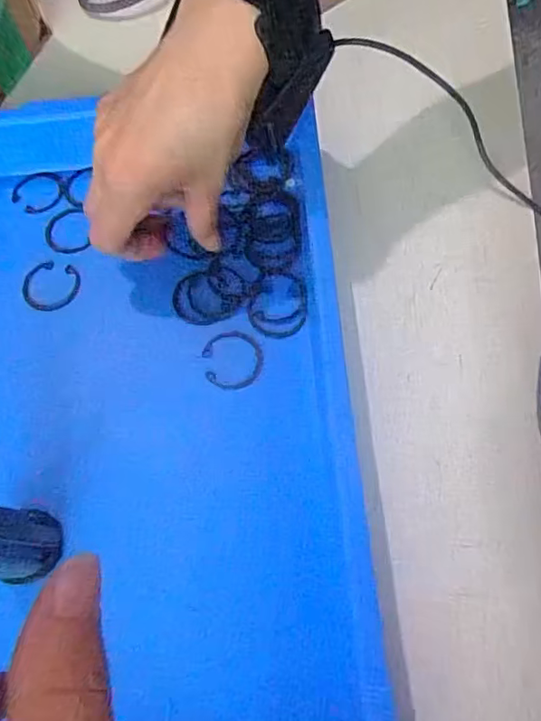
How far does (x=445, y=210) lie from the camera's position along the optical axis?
36.1 cm

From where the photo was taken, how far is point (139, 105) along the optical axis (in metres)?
0.26

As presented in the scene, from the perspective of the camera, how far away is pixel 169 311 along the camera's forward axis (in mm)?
333

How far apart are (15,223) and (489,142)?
1.190ft

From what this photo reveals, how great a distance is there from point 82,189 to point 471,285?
0.27 meters

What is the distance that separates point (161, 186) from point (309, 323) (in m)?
0.12

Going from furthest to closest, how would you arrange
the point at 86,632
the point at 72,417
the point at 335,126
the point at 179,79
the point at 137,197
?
the point at 335,126
the point at 72,417
the point at 137,197
the point at 179,79
the point at 86,632

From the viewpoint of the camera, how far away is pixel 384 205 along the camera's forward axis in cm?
36.9

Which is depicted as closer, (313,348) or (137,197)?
(137,197)

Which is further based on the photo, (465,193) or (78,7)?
(78,7)

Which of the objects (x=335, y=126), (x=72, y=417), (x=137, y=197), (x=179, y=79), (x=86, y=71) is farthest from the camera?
(x=86, y=71)

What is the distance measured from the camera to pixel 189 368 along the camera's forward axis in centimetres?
31.9

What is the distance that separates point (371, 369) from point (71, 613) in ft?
0.76

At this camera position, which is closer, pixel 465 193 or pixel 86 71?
pixel 465 193

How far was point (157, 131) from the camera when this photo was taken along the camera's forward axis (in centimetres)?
26.1

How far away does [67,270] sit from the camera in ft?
1.15

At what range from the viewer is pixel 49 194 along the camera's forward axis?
0.37 metres

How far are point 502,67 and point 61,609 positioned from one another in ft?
1.48

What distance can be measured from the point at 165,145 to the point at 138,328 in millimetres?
110

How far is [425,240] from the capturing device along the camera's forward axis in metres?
0.35

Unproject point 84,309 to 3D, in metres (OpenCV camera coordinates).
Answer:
(-0.117, -0.032, 0.339)

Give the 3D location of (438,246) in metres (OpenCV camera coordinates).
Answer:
(0.109, -0.074, 0.349)

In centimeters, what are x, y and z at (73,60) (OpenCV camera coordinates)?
(-15.9, -24.3, 43.5)
